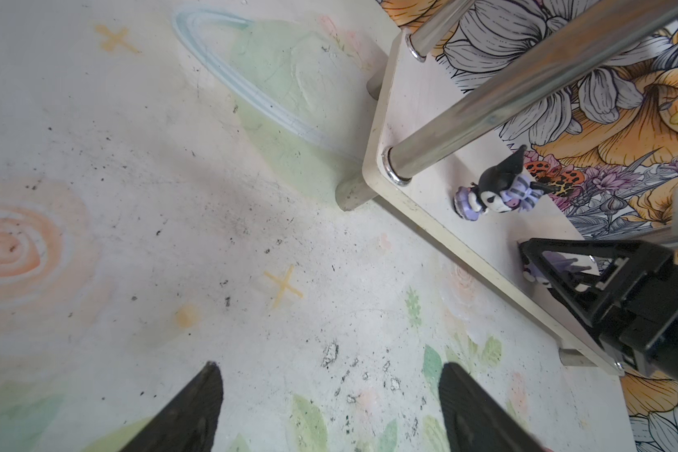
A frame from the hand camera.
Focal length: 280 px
**Looking at the image, does the faint yellow cross located at (282,281) sit to the right of the end effector? (Y/N)**
N.

**How far ahead of the fingertips, along the gripper's axis, is the faint yellow cross located at (282,281)?**
Roughly 9.9 cm.

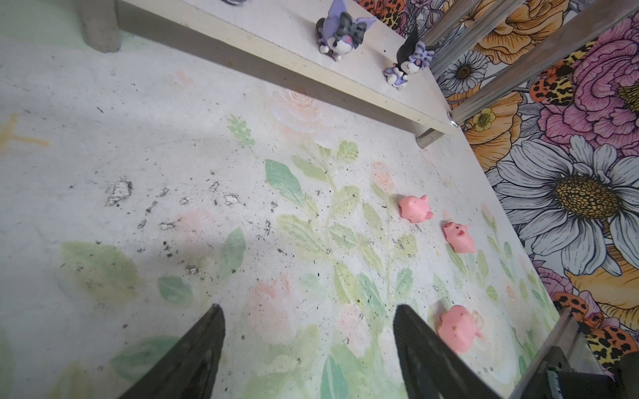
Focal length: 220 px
**Looking at the image, does the tiny pink plastic pig located at (413,206) sit to the right of the end effector? (Y/N)**
Y.

**How far ahead of the fingertips, along the gripper's axis, is the tiny pink plastic pig located at (413,206)?**
Roughly 18.9 cm.

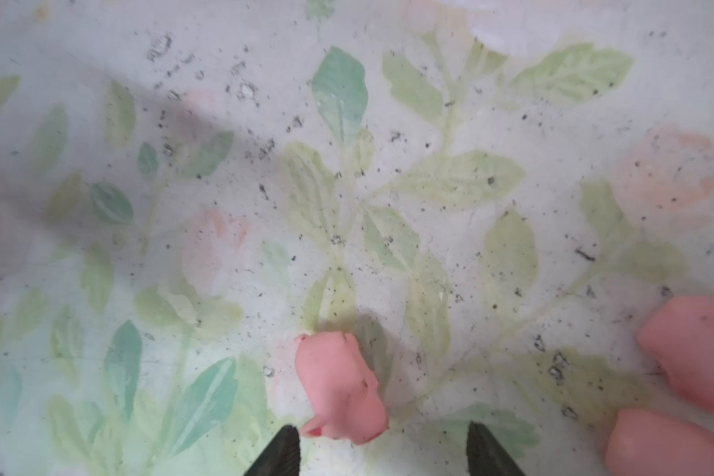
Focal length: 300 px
**Looking at the image, does the pink pig located at (335,374) sit to the right of the end effector? (Y/N)**
N.

**How far ahead of the fingertips, along the gripper's axis, is the pink pig located at (335,374)?**
Roughly 2.6 cm.

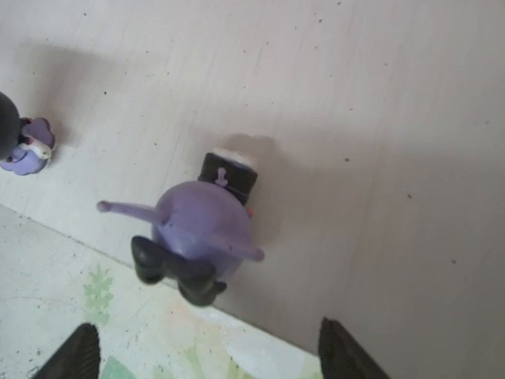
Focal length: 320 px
**How far ahead of the fingertips, along the gripper's axis, is the lavender toy located at (200,247)?**
Roughly 1.6 cm.

